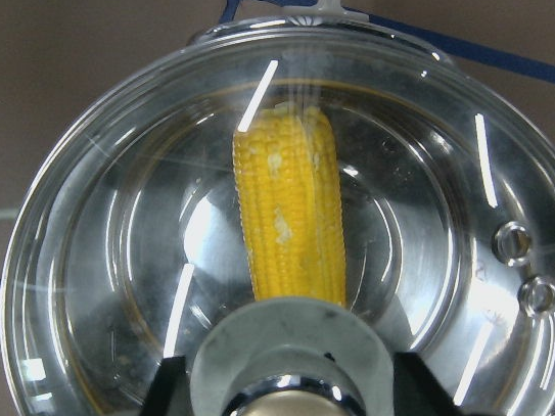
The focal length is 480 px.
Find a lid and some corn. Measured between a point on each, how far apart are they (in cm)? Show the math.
Lid: at (127, 257), depth ≈ 26.2 cm
Corn: at (284, 156), depth ≈ 21.8 cm
Gap across the image ≈ 9.8 cm
Depth gap = 26.2 - 21.8 = 4.4 cm
Distance = √(gap across the image² + depth gap²) = √(9.8² + 4.4²) = 10.7 cm
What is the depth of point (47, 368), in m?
0.209
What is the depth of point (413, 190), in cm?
25.6
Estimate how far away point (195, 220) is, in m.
0.282
